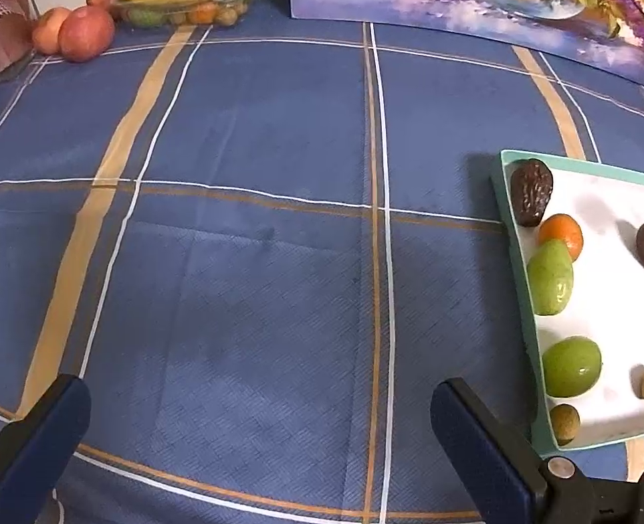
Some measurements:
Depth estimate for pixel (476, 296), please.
About 0.27 meters from the camera.
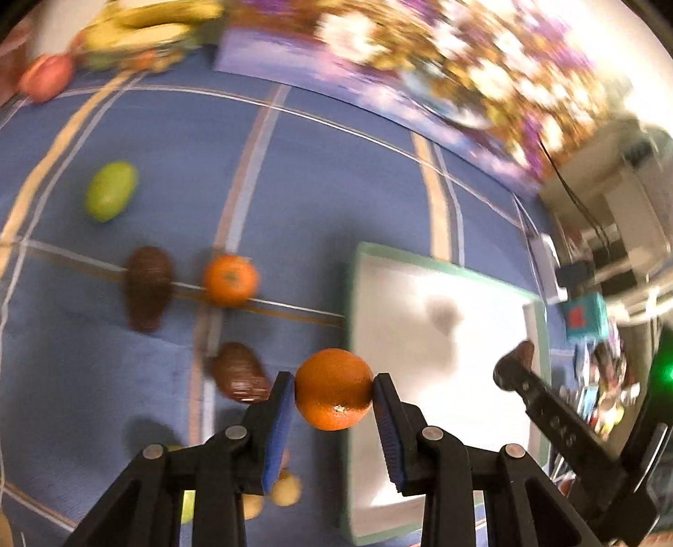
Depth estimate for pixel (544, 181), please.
About 0.42 meters from the camera.
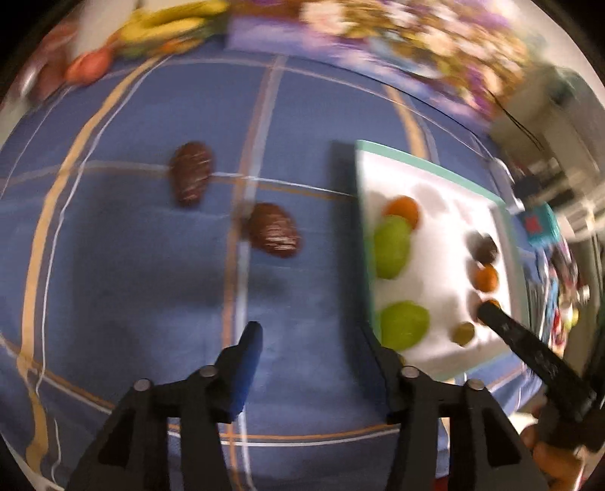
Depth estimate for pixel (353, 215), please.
About 0.21 meters from the camera.
